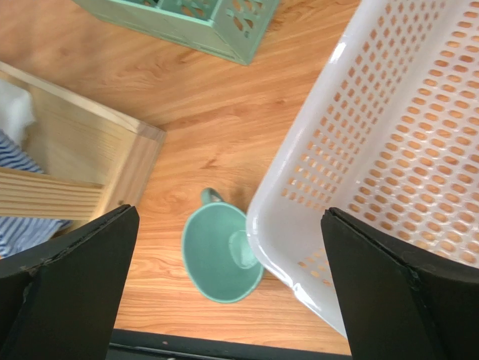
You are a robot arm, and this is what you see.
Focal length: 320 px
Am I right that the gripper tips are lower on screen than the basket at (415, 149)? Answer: Yes
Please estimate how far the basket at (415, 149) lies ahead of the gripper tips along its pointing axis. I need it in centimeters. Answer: 12.4 cm
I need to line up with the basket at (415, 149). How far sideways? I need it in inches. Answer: Right 6.7 in
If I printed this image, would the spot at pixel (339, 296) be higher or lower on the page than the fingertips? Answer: Lower
